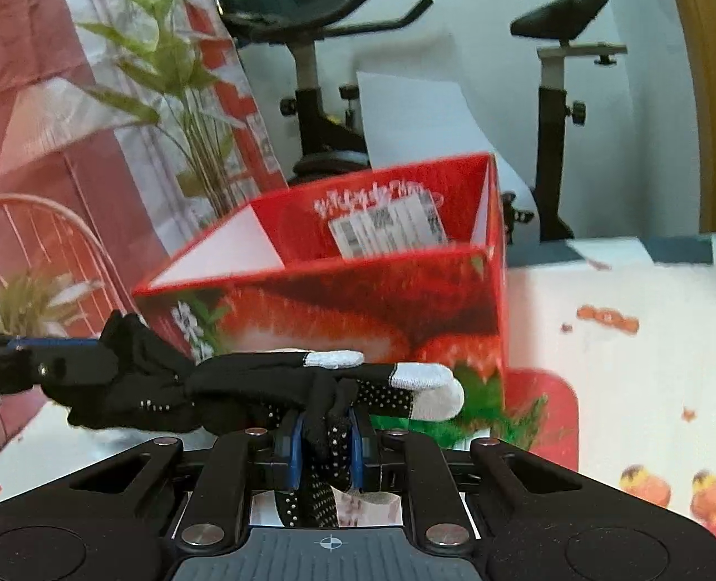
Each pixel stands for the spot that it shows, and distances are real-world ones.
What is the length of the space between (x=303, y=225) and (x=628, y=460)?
42.4 centimetres

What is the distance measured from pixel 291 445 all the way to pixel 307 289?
0.178 meters

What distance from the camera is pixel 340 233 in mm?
493

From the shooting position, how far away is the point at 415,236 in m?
0.464

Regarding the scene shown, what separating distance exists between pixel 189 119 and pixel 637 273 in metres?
0.788

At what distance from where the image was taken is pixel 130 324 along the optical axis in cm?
18.6

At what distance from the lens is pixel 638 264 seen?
0.375 meters

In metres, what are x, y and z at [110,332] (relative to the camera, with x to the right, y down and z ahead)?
(-0.121, 0.019, 0.178)

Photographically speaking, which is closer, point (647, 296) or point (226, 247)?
point (647, 296)

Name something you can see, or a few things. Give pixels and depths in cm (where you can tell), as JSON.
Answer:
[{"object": "exercise bike", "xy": [312, 94], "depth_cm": 95.1}, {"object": "black knit glove", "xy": [257, 388], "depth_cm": 15.7}, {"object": "open red strawberry-print box", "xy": [346, 311], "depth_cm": 26.7}, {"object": "plant", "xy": [179, 66], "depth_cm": 69.6}, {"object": "red wire chair", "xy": [12, 238]}, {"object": "table", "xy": [652, 349], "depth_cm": 26.9}]

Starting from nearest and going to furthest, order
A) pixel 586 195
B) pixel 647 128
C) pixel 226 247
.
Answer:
pixel 226 247
pixel 647 128
pixel 586 195

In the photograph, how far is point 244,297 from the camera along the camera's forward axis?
0.949 ft

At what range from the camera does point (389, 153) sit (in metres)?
0.938

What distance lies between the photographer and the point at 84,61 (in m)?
0.508

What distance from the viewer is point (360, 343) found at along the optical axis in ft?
0.911

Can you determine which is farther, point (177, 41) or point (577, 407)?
point (177, 41)

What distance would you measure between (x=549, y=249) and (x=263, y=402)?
0.422 m

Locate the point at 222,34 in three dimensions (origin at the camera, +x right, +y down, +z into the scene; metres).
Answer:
(-0.294, -0.594, 0.786)
